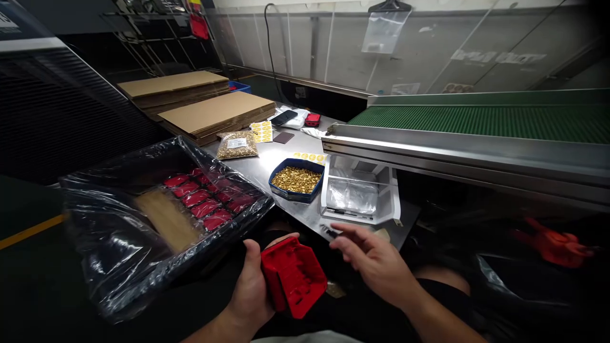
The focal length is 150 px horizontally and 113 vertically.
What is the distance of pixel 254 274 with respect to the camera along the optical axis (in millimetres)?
199

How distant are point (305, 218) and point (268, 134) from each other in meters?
0.551

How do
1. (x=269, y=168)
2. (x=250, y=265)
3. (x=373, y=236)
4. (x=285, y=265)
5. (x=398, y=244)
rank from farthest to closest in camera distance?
(x=269, y=168) → (x=398, y=244) → (x=285, y=265) → (x=373, y=236) → (x=250, y=265)

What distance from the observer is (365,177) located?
535mm

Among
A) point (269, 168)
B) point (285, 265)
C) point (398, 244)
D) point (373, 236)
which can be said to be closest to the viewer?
point (373, 236)

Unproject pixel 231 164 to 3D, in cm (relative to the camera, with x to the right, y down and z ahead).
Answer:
(-30.0, -3.6, 62.3)

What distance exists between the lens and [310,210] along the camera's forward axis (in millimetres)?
476

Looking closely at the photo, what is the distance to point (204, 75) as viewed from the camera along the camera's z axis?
2.786ft

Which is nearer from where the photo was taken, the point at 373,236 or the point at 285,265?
the point at 373,236

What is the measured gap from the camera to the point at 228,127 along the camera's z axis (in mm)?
716

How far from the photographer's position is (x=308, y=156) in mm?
637

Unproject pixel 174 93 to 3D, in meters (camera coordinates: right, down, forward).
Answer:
(-0.695, -0.556, 0.798)

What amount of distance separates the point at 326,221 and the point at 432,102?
718 mm

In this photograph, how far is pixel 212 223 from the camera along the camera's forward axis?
0.517m

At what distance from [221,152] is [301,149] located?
13.48 inches

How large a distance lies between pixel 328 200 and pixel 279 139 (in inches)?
18.22

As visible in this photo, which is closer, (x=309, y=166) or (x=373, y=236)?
(x=373, y=236)

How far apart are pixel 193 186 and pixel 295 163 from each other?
0.469 metres

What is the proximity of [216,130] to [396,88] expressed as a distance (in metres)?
0.799

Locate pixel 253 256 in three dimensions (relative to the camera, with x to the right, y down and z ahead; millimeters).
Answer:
(-69, 158, 205)

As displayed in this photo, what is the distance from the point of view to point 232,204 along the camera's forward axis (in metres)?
0.565

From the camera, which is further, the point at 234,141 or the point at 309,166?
the point at 234,141

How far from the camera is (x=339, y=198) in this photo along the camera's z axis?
47.6cm
